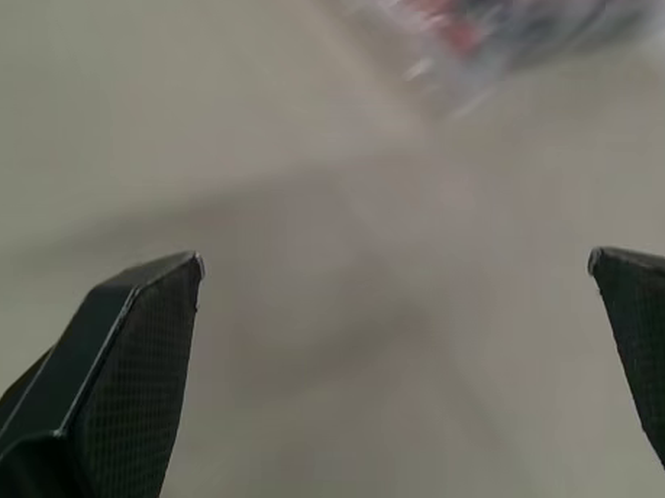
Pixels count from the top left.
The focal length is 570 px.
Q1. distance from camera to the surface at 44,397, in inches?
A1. It's roughly 2.3 inches from the lens.

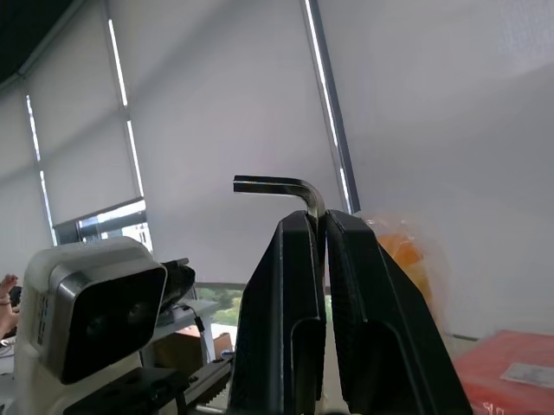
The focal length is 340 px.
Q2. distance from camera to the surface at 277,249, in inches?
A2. It's roughly 2.9 inches from the lens.

